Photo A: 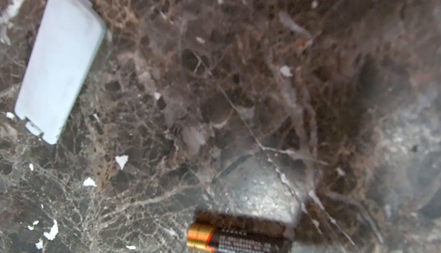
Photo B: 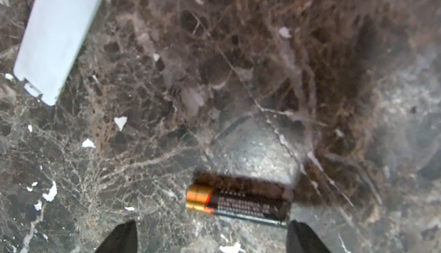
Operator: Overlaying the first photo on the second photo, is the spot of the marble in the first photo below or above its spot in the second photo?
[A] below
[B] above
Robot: A
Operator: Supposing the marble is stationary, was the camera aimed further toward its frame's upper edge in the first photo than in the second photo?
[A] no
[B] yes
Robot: B
